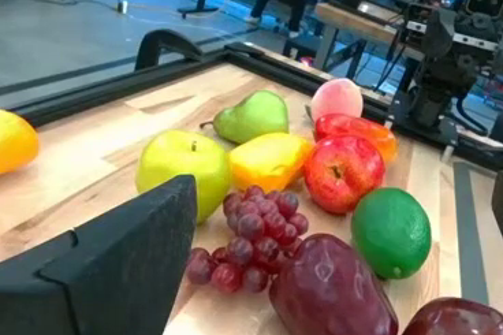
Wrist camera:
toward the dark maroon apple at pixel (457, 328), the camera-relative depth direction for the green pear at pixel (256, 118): closer
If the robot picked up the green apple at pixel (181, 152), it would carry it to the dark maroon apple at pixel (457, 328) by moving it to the right in the frame.
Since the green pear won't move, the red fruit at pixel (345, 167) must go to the left in the image to meet it.
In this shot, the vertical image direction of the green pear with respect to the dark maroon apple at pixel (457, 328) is up.
